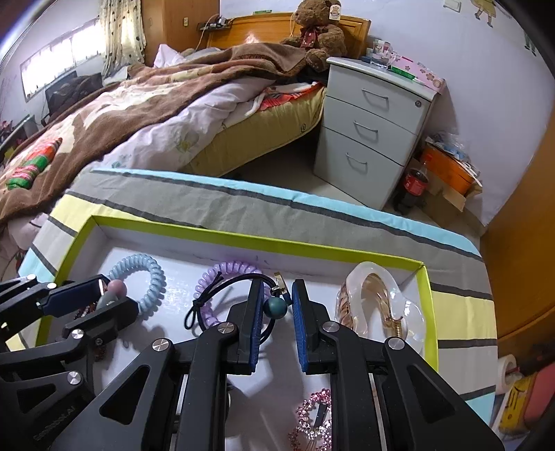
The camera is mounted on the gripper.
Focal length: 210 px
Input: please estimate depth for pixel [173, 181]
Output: 21.0 centimeters.
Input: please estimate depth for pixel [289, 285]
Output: 14.4 centimeters.
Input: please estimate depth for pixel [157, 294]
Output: 13.0 centimeters.
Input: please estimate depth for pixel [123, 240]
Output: 15.3 centimeters.
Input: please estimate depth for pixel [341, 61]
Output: 55.2 centimeters.
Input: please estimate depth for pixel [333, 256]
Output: 13.3 centimeters.
